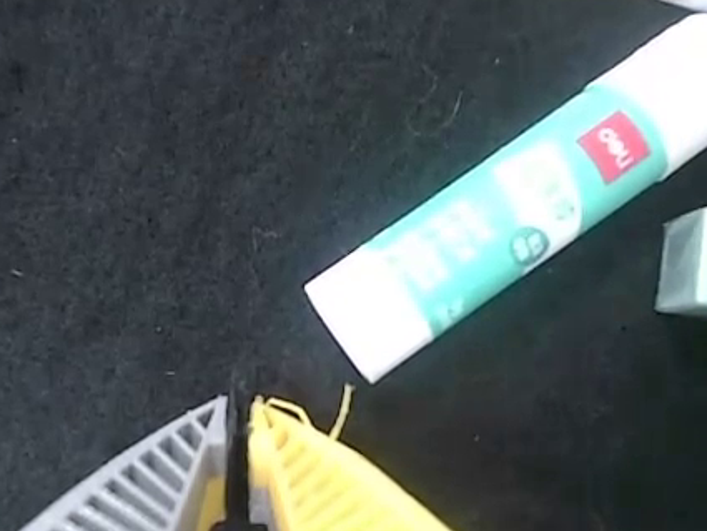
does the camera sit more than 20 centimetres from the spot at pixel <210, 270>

No.

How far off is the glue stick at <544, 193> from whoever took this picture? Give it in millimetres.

About 122 millimetres.

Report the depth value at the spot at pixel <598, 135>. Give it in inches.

About 4.9 inches.

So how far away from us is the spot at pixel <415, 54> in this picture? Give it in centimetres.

About 14.3 centimetres.

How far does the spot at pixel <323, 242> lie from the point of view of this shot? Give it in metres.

About 0.140 metres.

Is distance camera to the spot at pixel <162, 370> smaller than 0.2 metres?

Yes.

